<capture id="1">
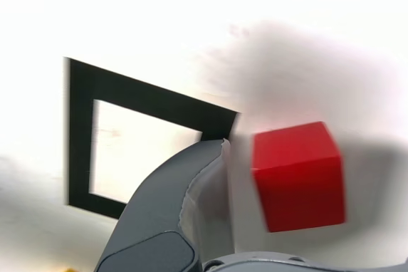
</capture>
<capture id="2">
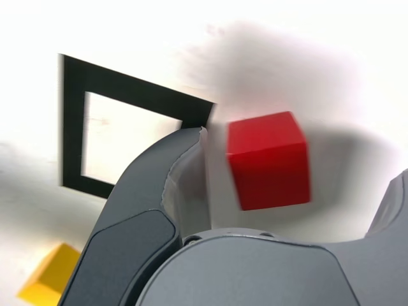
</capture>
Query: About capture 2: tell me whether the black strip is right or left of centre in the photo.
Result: Left
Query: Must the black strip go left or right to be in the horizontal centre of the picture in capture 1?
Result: Right
